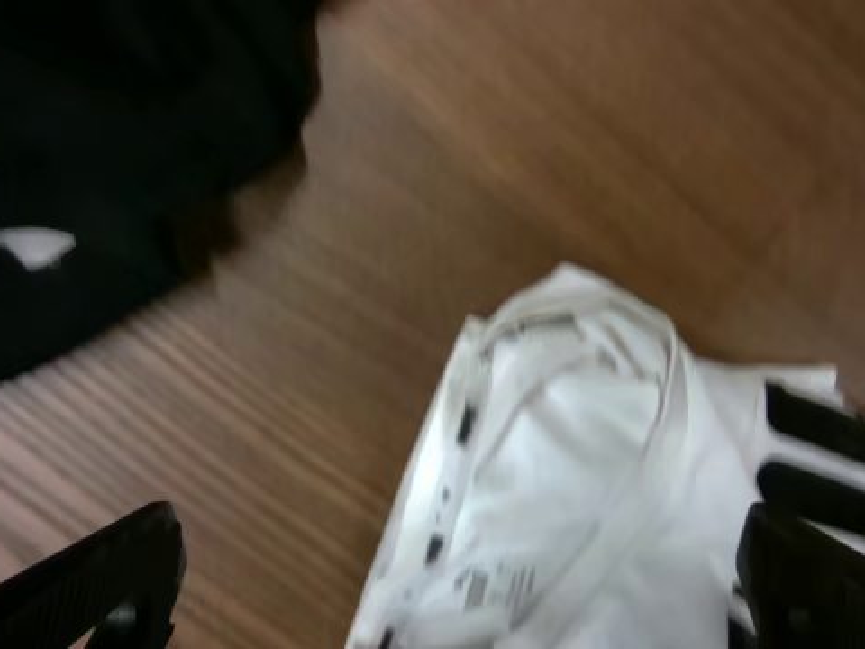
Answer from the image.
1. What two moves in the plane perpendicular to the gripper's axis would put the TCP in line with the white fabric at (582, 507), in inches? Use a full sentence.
The sideways and vertical offset from the gripper's axis to the white fabric at (582, 507) is 1.7 in to the right and 3.3 in down.
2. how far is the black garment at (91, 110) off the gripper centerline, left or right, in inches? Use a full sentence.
The left-right offset of the black garment at (91, 110) with respect to the end effector is 4.3 in to the left.
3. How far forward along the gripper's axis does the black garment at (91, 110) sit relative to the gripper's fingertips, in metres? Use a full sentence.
The approach-axis offset between the TCP and the black garment at (91, 110) is 0.108 m.
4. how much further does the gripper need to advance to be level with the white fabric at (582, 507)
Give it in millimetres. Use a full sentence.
Along the gripper's pointing direction, the white fabric at (582, 507) lies ahead of the fingertips by 93 mm.
